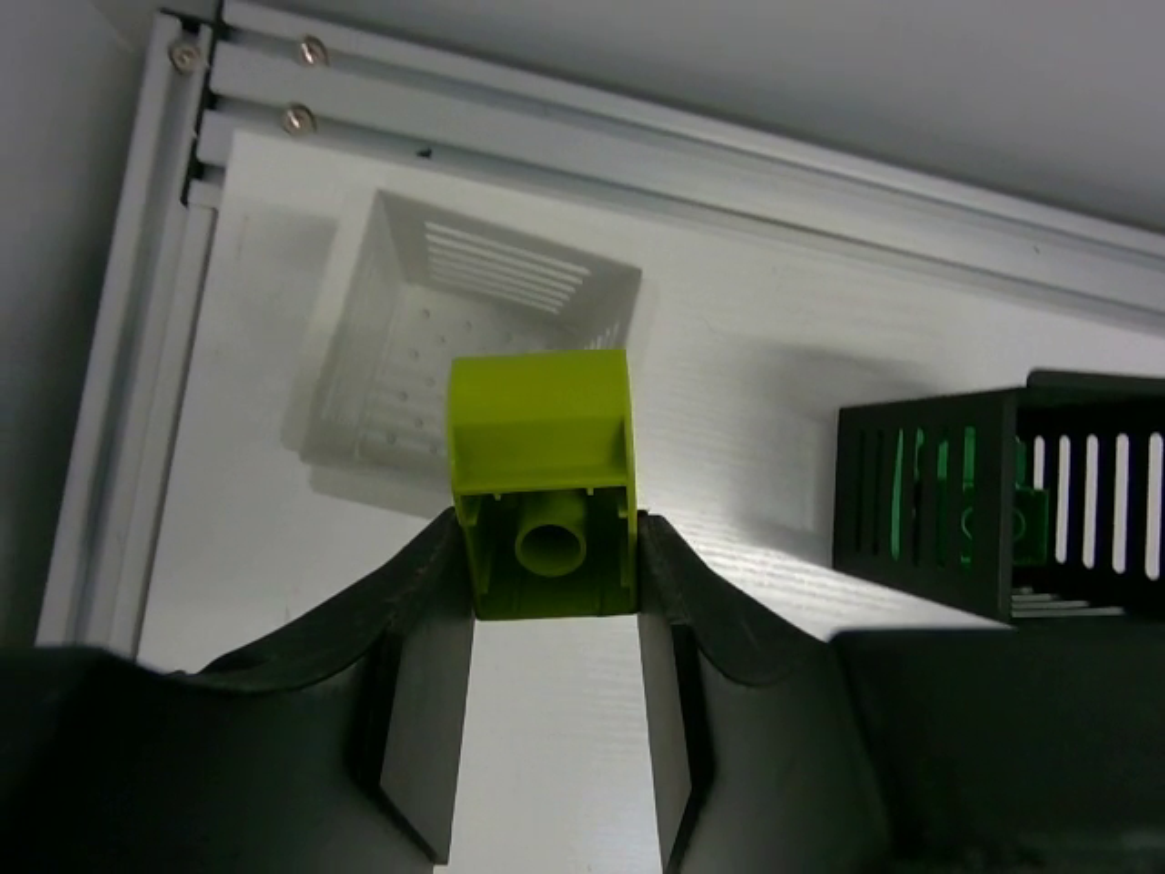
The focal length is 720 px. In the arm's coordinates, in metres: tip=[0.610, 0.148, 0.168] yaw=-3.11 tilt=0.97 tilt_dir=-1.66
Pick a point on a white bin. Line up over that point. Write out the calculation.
White bin: at (430, 286)
Spot straight below the gripper: (557, 526)
Error right in the image ≈ -0.032 m
Error up in the image ≈ 0.090 m
Image right, in the arm's axes = (cos(yaw), sin(yaw)) = (cos(-3.11), sin(-3.11)) = (-1.000, -0.032)
Image up, in the arm's axes = (-sin(yaw), cos(yaw)) = (0.032, -1.000)
Move = error right * image right + error up * image up = -0.032 * (-1.000, -0.032) + 0.090 * (0.032, -1.000) = (0.035, -0.089) m
Target = tip + move = (0.610, 0.148) + (0.035, -0.089) = (0.645, 0.059) m
Length of the move = sqrt(0.035^2 + (-0.089)^2) = 0.096 m
Already lined up (within 0.02 m)? 0.096 >= 0.02, so no
